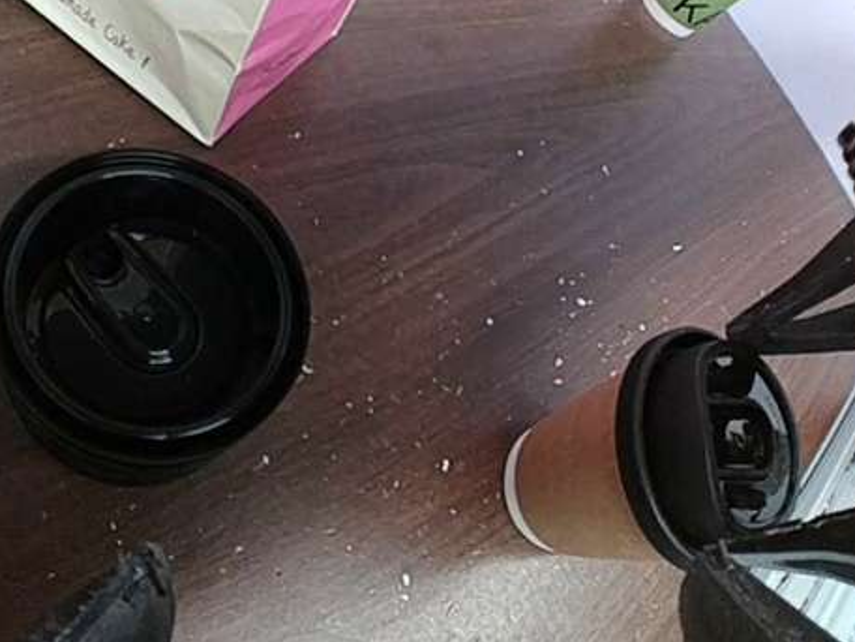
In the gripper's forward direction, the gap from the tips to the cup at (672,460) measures 72 mm.
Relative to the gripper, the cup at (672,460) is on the right.
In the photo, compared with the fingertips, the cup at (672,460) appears higher.
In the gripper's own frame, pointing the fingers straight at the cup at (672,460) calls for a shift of 73 mm right and 37 mm down.
